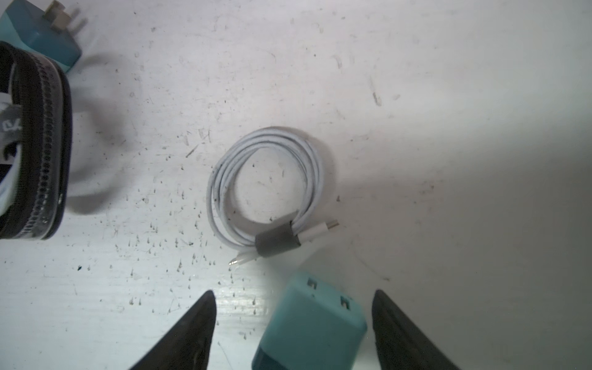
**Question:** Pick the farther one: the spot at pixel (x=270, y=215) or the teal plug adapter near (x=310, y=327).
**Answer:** The spot at pixel (x=270, y=215).

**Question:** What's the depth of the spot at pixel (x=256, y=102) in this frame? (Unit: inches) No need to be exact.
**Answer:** Approximately 5 in.

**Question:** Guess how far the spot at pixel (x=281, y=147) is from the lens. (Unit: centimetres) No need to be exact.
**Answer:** Approximately 13 cm.

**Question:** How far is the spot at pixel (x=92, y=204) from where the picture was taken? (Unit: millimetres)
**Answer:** Approximately 152 mm.

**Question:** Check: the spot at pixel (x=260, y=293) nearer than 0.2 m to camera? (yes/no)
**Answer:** Yes.

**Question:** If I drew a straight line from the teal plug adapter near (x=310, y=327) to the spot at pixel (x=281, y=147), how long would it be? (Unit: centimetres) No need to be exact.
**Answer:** Approximately 9 cm.

